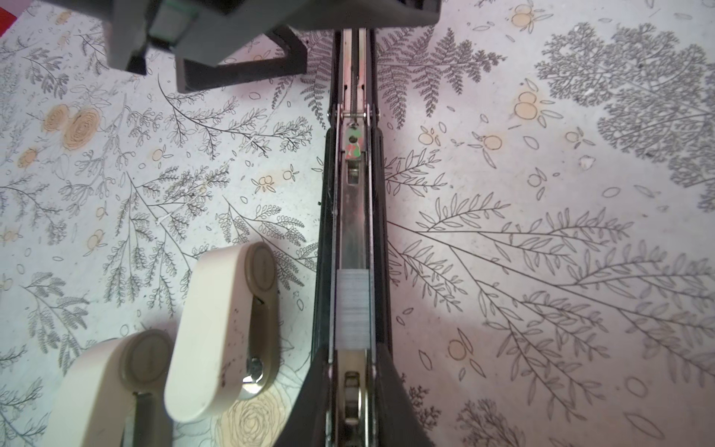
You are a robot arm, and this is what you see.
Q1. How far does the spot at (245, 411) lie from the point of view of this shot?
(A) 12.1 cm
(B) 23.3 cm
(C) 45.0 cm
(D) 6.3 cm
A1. (A) 12.1 cm

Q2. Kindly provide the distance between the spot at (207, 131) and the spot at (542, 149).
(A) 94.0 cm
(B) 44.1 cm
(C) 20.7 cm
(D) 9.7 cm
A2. (C) 20.7 cm

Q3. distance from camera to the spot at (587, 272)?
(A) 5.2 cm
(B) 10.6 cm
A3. (B) 10.6 cm

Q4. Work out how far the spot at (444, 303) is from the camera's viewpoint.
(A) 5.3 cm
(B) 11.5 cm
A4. (B) 11.5 cm

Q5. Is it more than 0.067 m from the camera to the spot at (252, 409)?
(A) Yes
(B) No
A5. (A) Yes

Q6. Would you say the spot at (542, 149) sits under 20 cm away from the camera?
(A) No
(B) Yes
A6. (B) Yes

